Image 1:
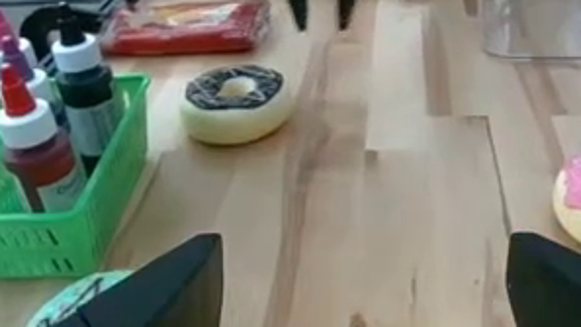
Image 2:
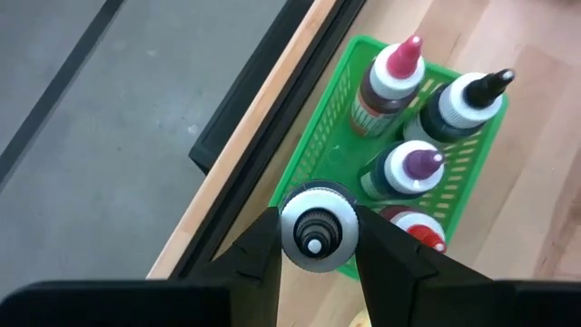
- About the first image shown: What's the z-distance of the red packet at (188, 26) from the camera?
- 59.9 cm
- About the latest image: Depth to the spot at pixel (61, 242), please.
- 111.3 cm
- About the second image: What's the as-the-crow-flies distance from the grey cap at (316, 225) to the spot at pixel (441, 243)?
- 7.5 cm
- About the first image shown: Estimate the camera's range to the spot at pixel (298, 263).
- 35.5 cm
